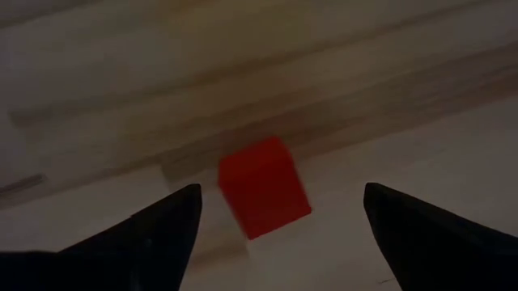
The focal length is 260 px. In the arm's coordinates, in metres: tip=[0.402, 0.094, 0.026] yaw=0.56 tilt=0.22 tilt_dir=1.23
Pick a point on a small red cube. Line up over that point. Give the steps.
Small red cube: at (263, 186)
Where the gripper would land: (285, 193)
Error right in the picture ≈ -0.010 m
Error up in the picture ≈ 0.006 m
Picture right, in the arm's axes = (cos(yaw), sin(yaw)) = (cos(0.56), sin(0.56)) = (0.847, 0.531)
Picture up, in the arm's axes = (-sin(yaw), cos(yaw)) = (-0.531, 0.847)
Move = error right · picture right + error up · picture up = -0.010 · (0.847, 0.531) + 0.006 · (-0.531, 0.847) = (-0.012, 0.000) m
Goal = tip + move = (0.402, 0.094) + (-0.012, 0.000) = (0.390, 0.094) m
Distance to move = √((-0.012)² + 0.000²) = 0.012 m
Lined up to begin with (within 0.02 m)? 0.012 < 0.02, so yes
